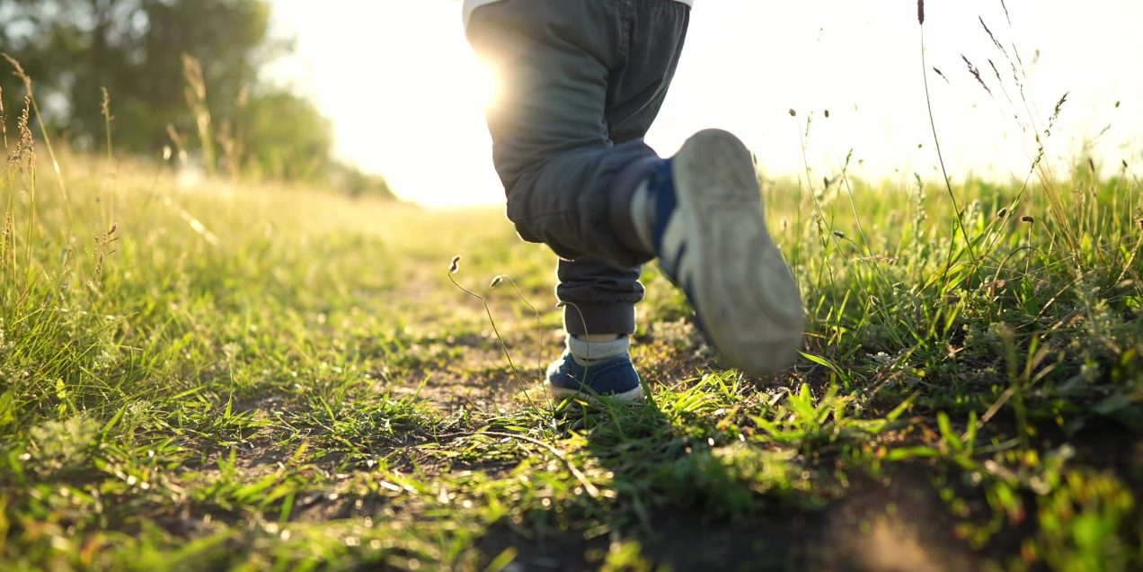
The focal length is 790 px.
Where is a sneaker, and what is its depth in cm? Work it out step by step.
Pixel: (726, 253)
Opposite edges: (687, 141), (769, 372)
Size in pixels = sqrt((769 - 687)^2 + (372 - 141)^2) = 245 px
Physical size ≈ 15.4 cm
Distance from the camera = focal length * physical size / size in pixels = 790 * 15.4 / 245 = 49.7 cm
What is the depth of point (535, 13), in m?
0.60
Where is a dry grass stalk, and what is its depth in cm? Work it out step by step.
Pixel: (199, 108)
Opposite edges: (189, 54), (213, 176)
Size in pixels = sqrt((213 - 189)^2 + (176 - 54)^2) = 124 px
Physical size ≈ 20.2 cm
Distance from the camera = focal length * physical size / size in pixels = 790 * 20.2 / 124 = 128.7 cm
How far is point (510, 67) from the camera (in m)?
0.62
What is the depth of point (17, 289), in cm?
70.4
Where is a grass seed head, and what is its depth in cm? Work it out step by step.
Pixel: (23, 137)
Opposite edges: (18, 161), (28, 97)
Size in pixels = sqrt((28 - 18)^2 + (161 - 97)^2) = 65 px
Physical size ≈ 5.5 cm
Distance from the camera = focal length * physical size / size in pixels = 790 * 5.5 / 65 = 66.8 cm
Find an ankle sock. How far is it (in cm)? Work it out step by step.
Pixel: (643, 214)
Opposite edges: (643, 180), (646, 252)
Size in pixels = sqrt((646 - 643)^2 + (252 - 180)^2) = 72 px
Physical size ≈ 4.7 cm
Distance from the camera = focal length * physical size / size in pixels = 790 * 4.7 / 72 = 51.6 cm
